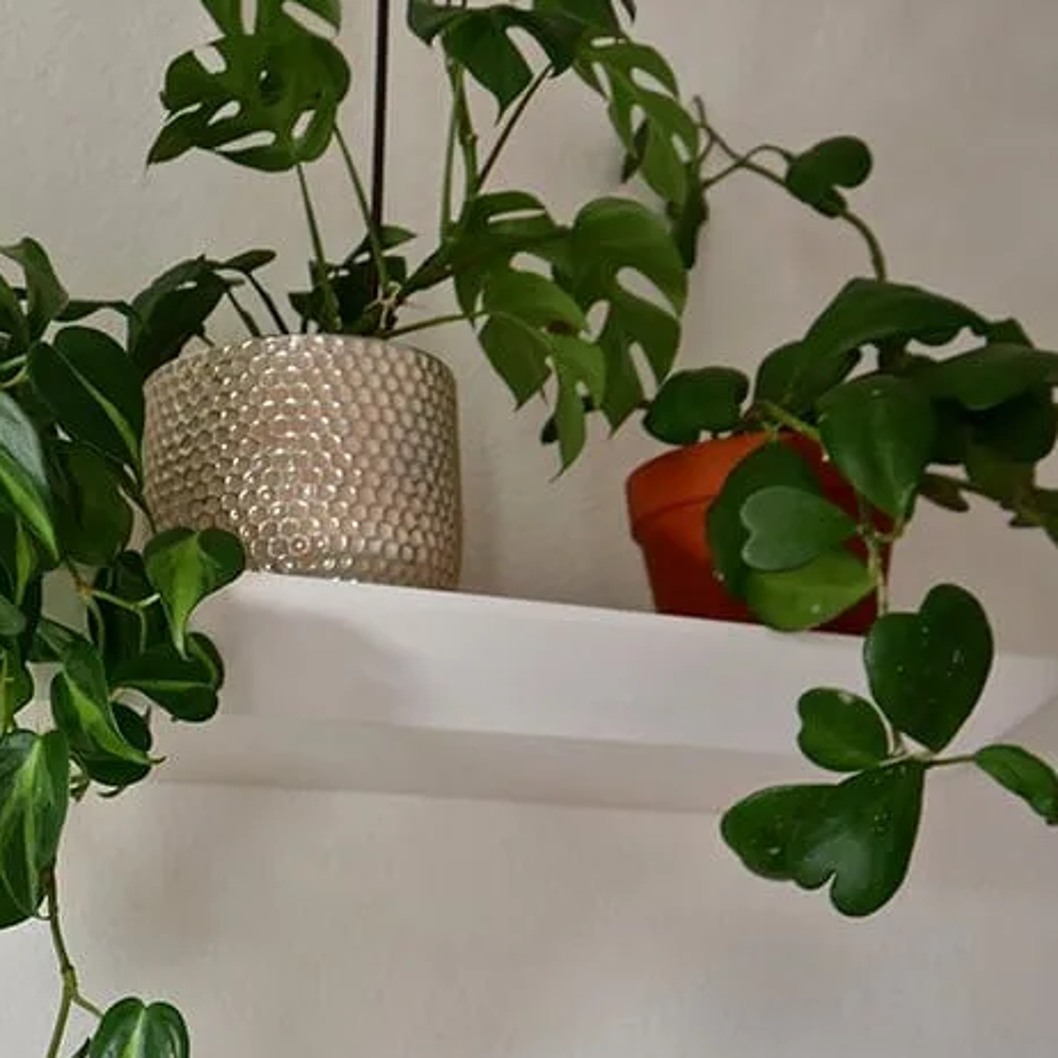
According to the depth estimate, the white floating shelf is 1.36 metres from the camera.
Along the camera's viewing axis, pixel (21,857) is 1.11 metres out.
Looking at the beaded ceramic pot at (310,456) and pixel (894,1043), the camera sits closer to the beaded ceramic pot at (310,456).
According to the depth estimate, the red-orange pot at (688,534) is 1.44 metres from the camera.
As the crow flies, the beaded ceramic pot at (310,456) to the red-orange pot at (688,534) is 0.21 metres.
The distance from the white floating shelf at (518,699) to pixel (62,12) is 0.43 metres.
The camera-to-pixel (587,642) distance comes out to 1.36 metres.
